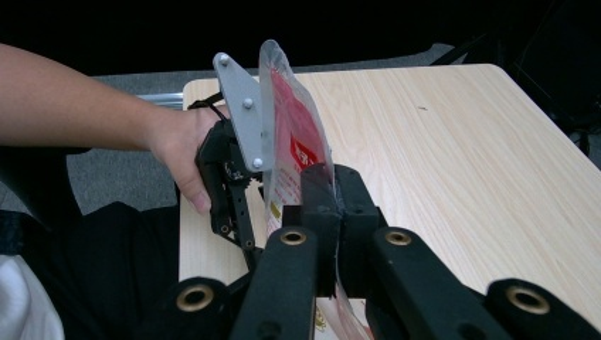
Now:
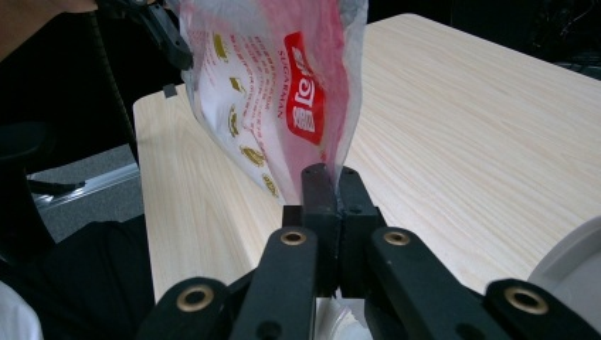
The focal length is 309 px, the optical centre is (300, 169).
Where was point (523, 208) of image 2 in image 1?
out of view
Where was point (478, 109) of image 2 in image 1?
[534, 231]
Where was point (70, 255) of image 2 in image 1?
[93, 241]
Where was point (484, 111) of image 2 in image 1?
[540, 235]
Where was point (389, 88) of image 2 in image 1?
[452, 167]
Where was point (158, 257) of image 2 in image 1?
hidden
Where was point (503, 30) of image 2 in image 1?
[573, 77]
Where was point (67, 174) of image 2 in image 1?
hidden
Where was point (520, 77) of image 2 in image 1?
[589, 203]
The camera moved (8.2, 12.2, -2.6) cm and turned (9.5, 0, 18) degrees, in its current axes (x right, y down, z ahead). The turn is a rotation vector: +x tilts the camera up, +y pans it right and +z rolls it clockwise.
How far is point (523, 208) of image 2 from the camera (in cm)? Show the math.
Match in image 1: out of view, so can't triangulate
Depth by eye ≈ 28.6 cm
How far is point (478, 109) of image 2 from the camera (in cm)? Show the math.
Match in image 1: (534, 231)
Lens distortion: small
Without the rotation = (534, 231) rotated by (-9.5, 0, -18) degrees = (556, 206)
Shift in y = 206 − 109 = 97 px
Pixels from centre = 206 − 169 = 37 px
Depth = (focal length × move down − pixels from centre × move ahead) ÷ shift = (309 × 12.2 − 37 × (-2.6)) ÷ 97 = (3769.8 − (-96.2)) ÷ 97 = 3866 ÷ 97 = 39.9 cm
